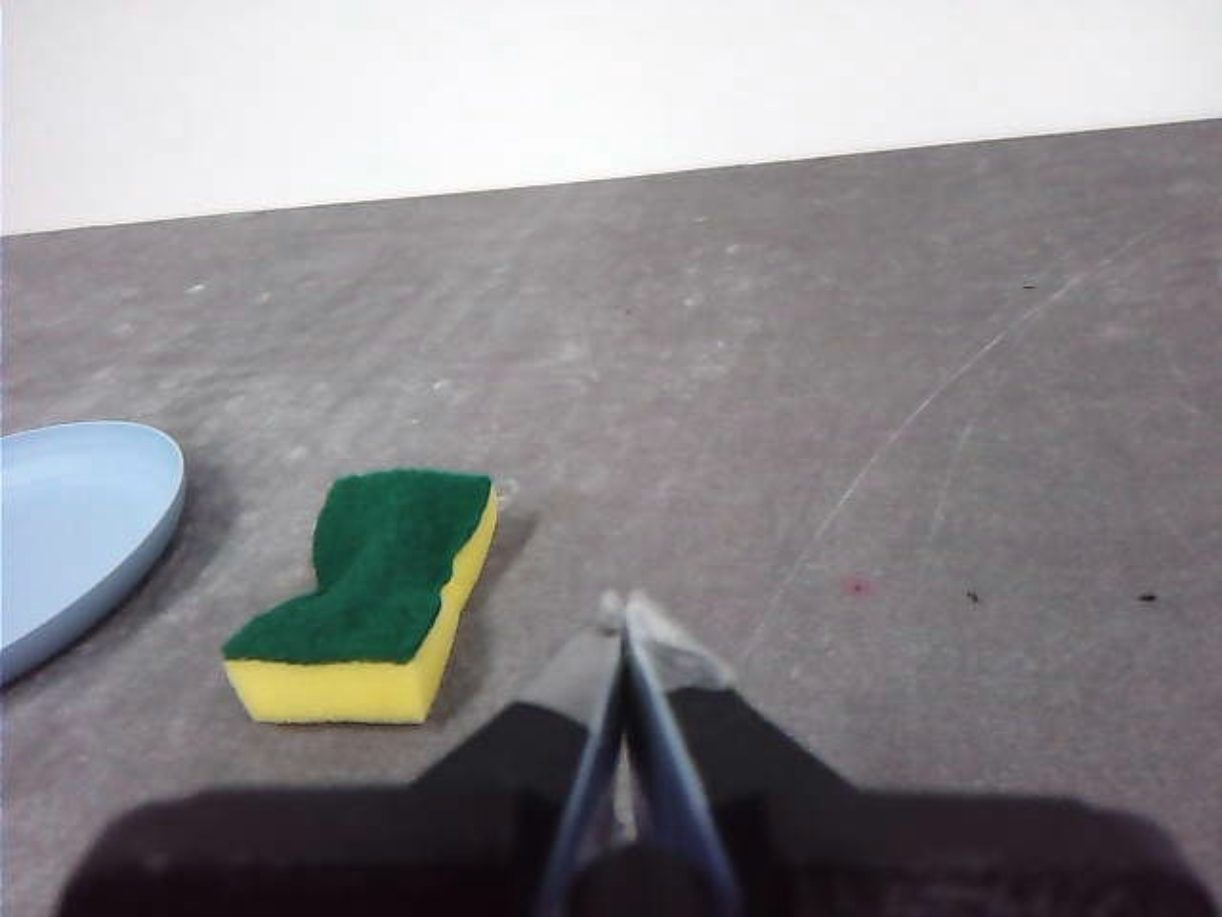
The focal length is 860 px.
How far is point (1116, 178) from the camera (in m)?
0.582
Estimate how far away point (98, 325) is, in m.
0.645
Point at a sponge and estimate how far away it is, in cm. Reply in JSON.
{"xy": [354, 650], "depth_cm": 25.9}
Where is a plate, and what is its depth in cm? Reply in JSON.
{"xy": [96, 488], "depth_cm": 42.4}
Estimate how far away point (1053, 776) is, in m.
0.233
